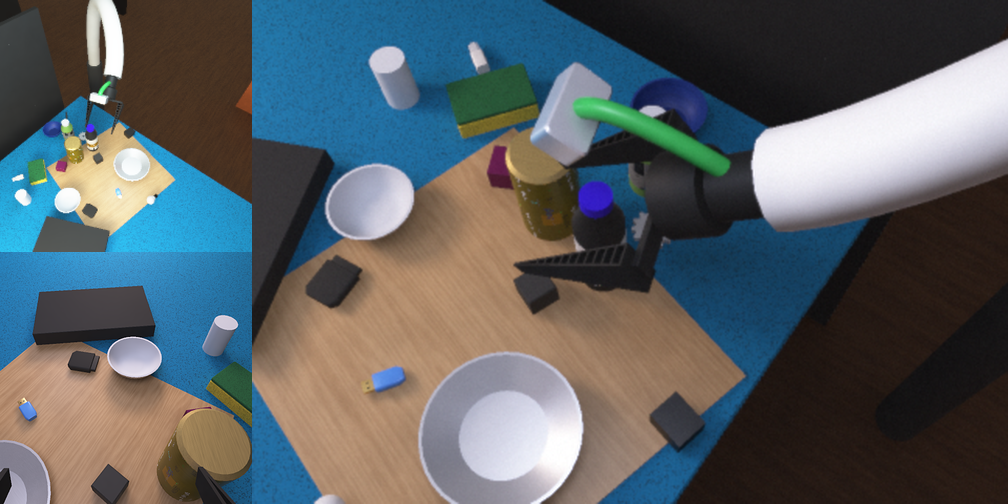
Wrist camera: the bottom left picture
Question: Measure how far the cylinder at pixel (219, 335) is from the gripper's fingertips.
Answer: 0.346 m

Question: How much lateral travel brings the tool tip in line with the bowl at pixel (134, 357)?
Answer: 0.053 m right

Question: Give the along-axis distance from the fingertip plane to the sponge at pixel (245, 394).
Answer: 0.205 m

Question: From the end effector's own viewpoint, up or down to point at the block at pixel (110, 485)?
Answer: down

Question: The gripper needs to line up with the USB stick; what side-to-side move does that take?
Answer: 0.119 m left

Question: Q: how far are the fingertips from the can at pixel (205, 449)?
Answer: 0.111 m

